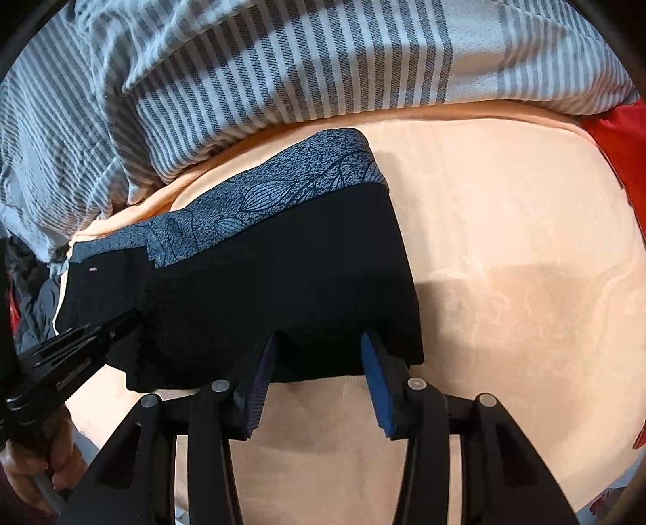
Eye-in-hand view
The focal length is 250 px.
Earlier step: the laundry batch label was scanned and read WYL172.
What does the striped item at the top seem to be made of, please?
Woven fabric
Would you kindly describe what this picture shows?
Black gripper jaws are held over a folded black cloth with a patterned blue-grey band, lying on a peach-coloured surface beside striped grey-and-white fabric.
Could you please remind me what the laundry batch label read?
The laundry batch label read WYL172.
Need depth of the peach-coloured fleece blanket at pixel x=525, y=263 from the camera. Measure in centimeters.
around 12.7 cm
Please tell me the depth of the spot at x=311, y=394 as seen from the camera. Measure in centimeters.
around 15.3 cm
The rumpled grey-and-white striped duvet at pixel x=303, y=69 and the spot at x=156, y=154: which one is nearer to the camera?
the rumpled grey-and-white striped duvet at pixel x=303, y=69
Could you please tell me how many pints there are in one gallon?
There are eight pints in one gallon.
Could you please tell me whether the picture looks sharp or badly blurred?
Reasonably sharp
